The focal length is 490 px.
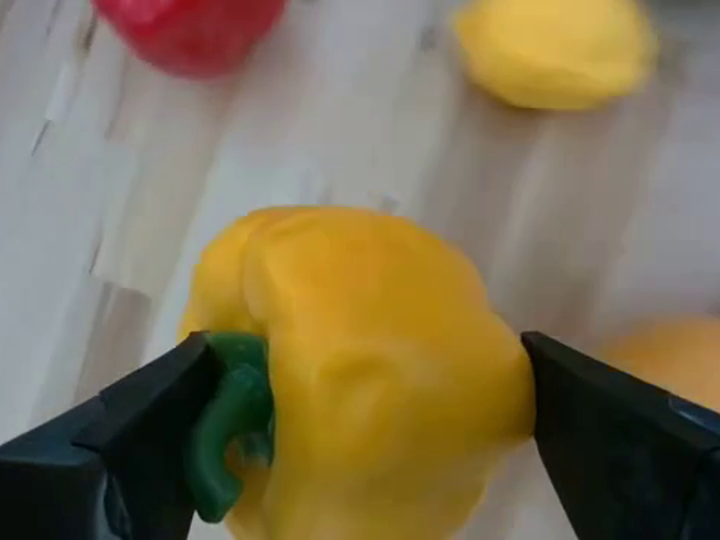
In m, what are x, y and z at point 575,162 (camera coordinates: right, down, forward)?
(0.089, -0.044, 0.207)

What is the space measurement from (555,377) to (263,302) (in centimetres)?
5.5

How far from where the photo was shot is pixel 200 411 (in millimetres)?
87

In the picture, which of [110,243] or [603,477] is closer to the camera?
[603,477]

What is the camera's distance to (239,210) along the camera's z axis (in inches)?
8.46

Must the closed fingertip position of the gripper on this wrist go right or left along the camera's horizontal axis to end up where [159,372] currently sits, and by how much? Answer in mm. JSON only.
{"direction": "left", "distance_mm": 37}

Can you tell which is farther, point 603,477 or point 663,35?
point 663,35

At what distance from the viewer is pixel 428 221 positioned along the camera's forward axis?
0.689 ft

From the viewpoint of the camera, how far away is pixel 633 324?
204 mm

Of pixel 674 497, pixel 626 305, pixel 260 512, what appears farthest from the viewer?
pixel 626 305

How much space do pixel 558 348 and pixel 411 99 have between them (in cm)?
14.5

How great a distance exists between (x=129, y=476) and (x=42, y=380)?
197mm

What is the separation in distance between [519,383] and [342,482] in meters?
0.04

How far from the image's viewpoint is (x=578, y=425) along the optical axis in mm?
85

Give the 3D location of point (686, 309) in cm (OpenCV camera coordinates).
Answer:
(13.0, 1.6, 20.3)

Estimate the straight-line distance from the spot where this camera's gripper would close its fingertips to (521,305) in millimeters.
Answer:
117

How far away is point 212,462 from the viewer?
0.272ft

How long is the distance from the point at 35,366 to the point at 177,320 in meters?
0.07

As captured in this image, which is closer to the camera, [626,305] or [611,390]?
[611,390]

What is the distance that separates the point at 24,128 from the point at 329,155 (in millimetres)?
150

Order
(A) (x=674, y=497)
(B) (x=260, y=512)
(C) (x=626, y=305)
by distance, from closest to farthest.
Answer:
(A) (x=674, y=497), (B) (x=260, y=512), (C) (x=626, y=305)

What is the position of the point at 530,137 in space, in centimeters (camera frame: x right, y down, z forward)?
(7.1, -5.6, 20.9)

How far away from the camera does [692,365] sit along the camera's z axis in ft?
0.52

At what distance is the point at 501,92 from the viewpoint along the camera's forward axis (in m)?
0.19

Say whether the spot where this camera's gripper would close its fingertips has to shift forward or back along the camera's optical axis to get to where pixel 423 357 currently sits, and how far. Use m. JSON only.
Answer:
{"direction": "back", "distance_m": 0.026}

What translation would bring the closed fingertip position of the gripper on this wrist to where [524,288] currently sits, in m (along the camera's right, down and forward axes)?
(0.066, -0.012, 0.097)

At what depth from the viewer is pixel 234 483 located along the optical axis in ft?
0.28
